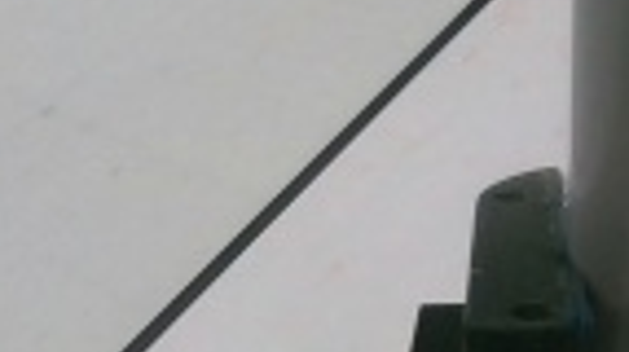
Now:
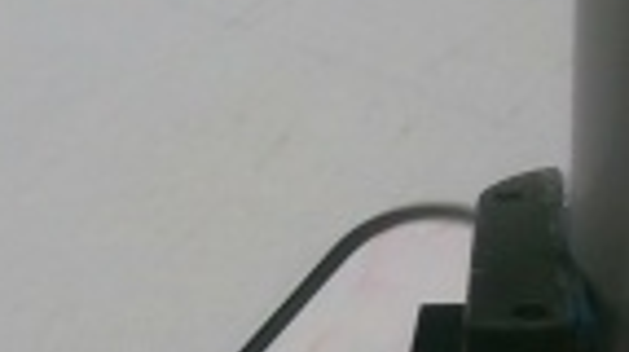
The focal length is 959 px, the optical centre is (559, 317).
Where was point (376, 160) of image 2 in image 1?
out of view
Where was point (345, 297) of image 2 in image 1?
[488, 32]
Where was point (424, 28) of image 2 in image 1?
out of view
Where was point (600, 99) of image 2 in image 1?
on the gripper
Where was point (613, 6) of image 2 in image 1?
on the gripper
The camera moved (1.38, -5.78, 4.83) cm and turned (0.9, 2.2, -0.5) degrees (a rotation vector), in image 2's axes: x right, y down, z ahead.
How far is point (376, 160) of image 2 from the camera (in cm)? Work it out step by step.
In image 1: out of view, so can't triangulate
Estimated depth ≈ 19.2 cm
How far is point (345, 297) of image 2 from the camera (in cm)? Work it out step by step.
In image 1: (488, 32)
Lens distortion: small
With the camera's turn undone = (488, 32) rotated by (-0.9, -2.2, 0.5) degrees = (454, 47)
Disparity in y = 47 − 297 = -250 px
Pixels from centre = 47 − 317 = -270 px
Depth = (focal length × move down − pixels from centre × move ahead) / disparity = (959 × (-5.78) − (-270) × 4.83) / (-250) = (-5543.02 − (-1304.1)) / (-250) = -4238.92 / (-250) = 17.0 cm
